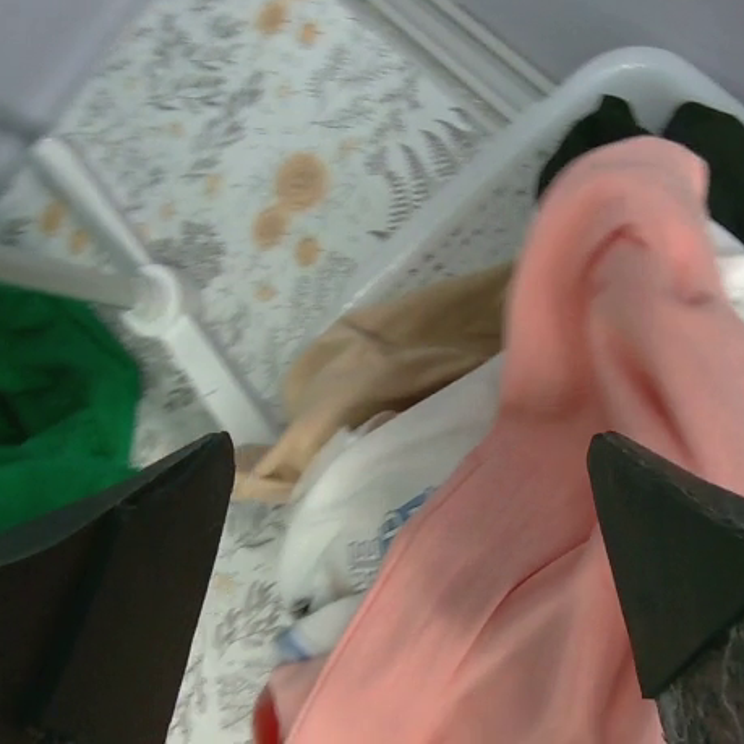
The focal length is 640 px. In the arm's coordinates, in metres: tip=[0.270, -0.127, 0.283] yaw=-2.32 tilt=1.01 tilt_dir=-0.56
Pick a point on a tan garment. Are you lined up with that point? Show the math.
Tan garment: at (384, 355)
Going straight down, the gripper lands at: (491, 438)
Gap right in the picture ≈ -0.063 m
Gap up in the picture ≈ 0.040 m
Picture right, in the arm's axes = (cos(yaw), sin(yaw)) = (cos(-2.32), sin(-2.32)) = (-0.681, -0.732)
Picture up, in the arm's axes = (-sin(yaw), cos(yaw)) = (0.732, -0.681)
Move = gap right × picture right + gap up × picture up = -0.063 × (-0.681, -0.732) + 0.040 × (0.732, -0.681) = (0.072, 0.019) m
Goal = tip + move = (0.270, -0.127) + (0.072, 0.019) = (0.342, -0.108) m
Distance to move = √(0.072² + 0.019²) = 0.074 m
Lined up (within 0.02 m)? 0.074 ≥ 0.02, so no
